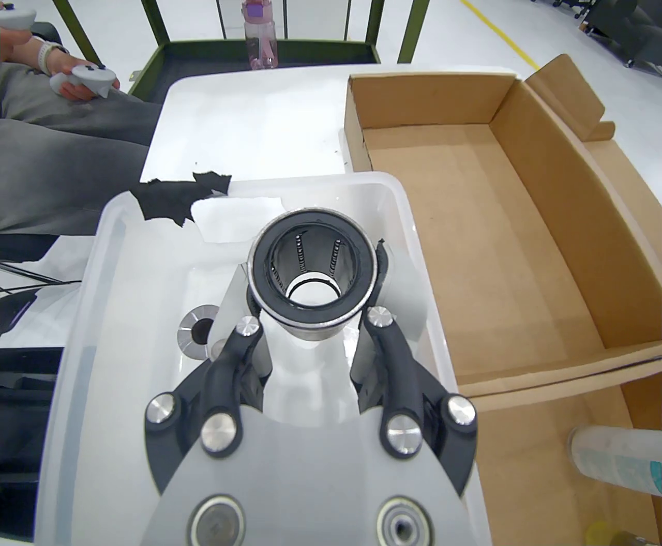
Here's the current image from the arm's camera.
Prompt: I'm checking: the spot at pixel (70,390) further than 21 cm from the camera? Yes or no?
Response: No.

Prompt: How far off is the spot at pixel (141,114) from whoever took this picture?
Response: Roughly 44.7 cm.

Prompt: Between the spot at pixel (263,290) and the spot at pixel (130,182), which is further from where the shot was taken?
Response: The spot at pixel (130,182).

Prompt: How much farther into the scene does the spot at pixel (506,277) lie than the spot at pixel (241,199)?
Response: Roughly 6.3 cm.

Prompt: How much distance separates the camera from the spot at pixel (252,48)?
Response: Roughly 59.7 cm.

Prompt: distance from the spot at pixel (241,199) to the spot at pixel (506,277)?
Response: Roughly 25.2 cm.

